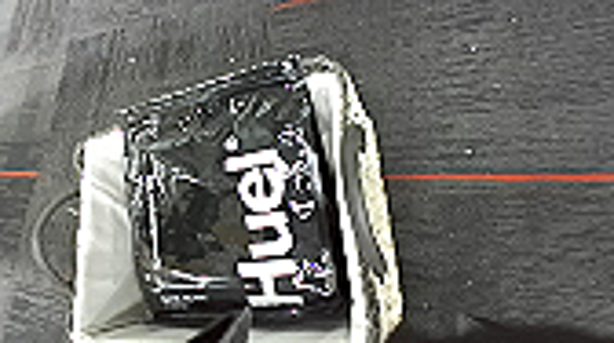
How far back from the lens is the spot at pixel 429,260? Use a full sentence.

The spot at pixel 429,260 is at a depth of 401 mm.

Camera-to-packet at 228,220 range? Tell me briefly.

The packet at 228,220 sits 347 mm from the camera.

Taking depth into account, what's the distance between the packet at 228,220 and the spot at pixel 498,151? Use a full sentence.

A straight line from the packet at 228,220 to the spot at pixel 498,151 would be 338 mm long.

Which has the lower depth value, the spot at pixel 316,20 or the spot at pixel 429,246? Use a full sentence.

From the camera's viewpoint, the closer of the spot at pixel 316,20 and the spot at pixel 429,246 is the spot at pixel 429,246.

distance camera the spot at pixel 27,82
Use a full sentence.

From where the picture was taken, the spot at pixel 27,82 is about 889 mm away.

